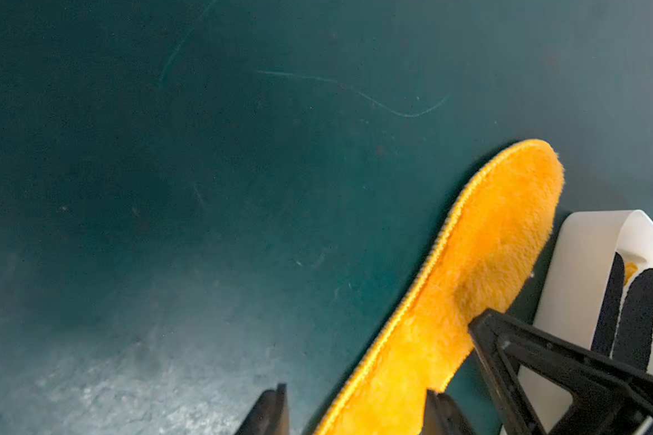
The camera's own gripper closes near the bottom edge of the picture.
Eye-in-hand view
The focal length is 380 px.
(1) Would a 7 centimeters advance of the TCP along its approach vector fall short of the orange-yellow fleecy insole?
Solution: Yes
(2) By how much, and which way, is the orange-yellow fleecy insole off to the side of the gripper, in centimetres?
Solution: Should be 8.3 centimeters to the right.
